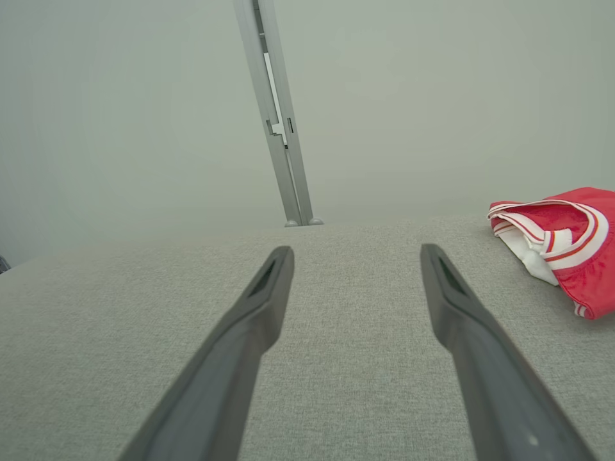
Let me know the depth of point (x=361, y=421). Report lengths in centimetres.
21.1 centimeters
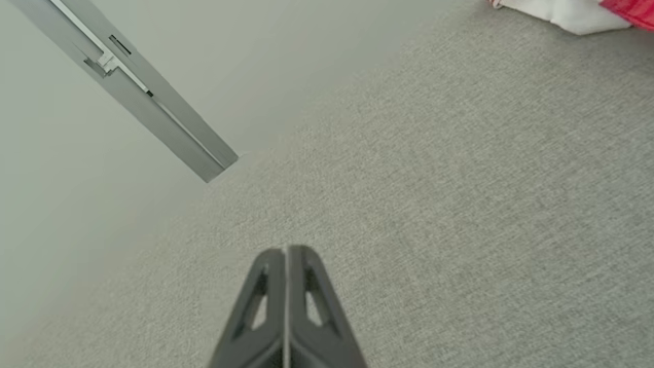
Let me know the depth of point (x=493, y=284). Report lengths in centimetres.
21.1 centimeters
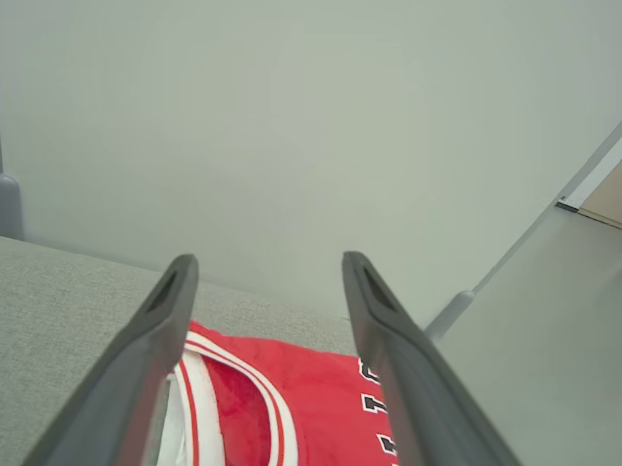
Let me know the depth of point (x=31, y=269). Report lengths in centimetres.
28.2 centimeters
